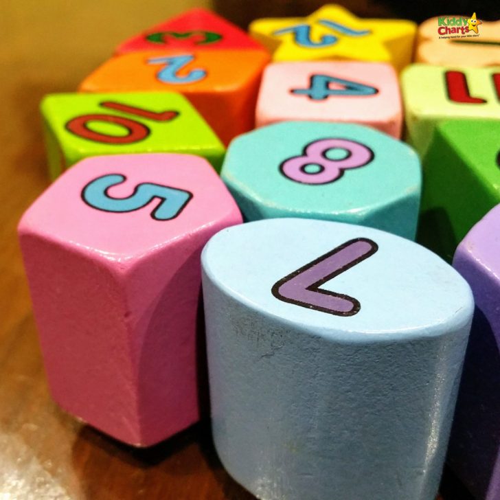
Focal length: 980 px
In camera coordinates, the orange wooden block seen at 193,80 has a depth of 186 millimetres.
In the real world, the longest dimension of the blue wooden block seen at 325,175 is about 30 millimetres.
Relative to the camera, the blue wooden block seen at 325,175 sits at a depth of 149 millimetres.
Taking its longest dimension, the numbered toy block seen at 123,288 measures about 40 millimetres.
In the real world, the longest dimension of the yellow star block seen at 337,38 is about 35 millimetres.
